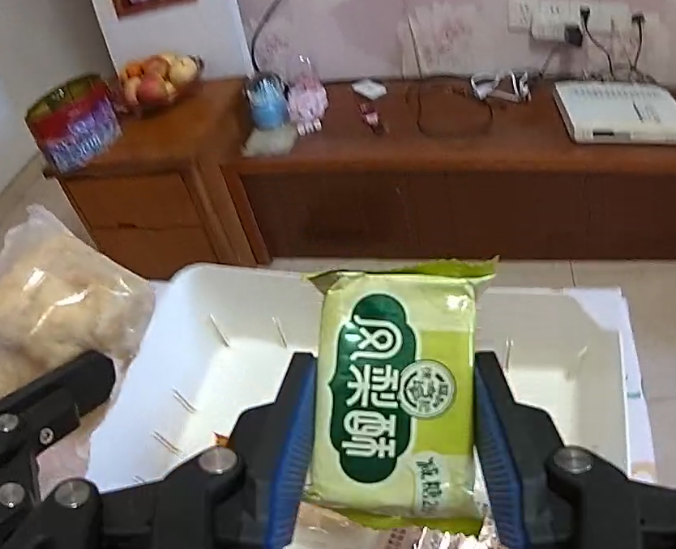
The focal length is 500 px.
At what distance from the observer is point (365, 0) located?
3.920ft

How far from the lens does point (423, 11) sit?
1185 millimetres

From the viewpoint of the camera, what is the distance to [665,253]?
44.99 inches

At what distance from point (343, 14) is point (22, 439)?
4.490ft

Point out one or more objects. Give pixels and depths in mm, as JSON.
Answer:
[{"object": "green packet", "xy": [400, 393], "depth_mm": 113}, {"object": "white tray", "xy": [554, 328], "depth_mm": 314}]

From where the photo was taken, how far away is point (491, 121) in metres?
1.127

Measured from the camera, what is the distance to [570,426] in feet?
1.029

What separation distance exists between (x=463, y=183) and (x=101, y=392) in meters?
1.068

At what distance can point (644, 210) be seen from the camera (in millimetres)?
1051

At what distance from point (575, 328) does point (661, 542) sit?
0.270 meters

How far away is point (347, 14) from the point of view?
4.057 ft

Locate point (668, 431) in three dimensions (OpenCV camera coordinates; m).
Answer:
(0.712, 0.364, 0.877)

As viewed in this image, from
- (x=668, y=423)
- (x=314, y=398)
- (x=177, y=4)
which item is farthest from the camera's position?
(x=177, y=4)

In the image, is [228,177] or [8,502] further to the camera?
[228,177]

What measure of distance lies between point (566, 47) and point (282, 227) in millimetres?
940

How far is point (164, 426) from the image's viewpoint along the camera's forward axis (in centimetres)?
35.0

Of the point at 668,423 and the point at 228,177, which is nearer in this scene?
the point at 668,423

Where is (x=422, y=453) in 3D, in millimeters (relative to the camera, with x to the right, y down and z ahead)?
(19, 42, 109)
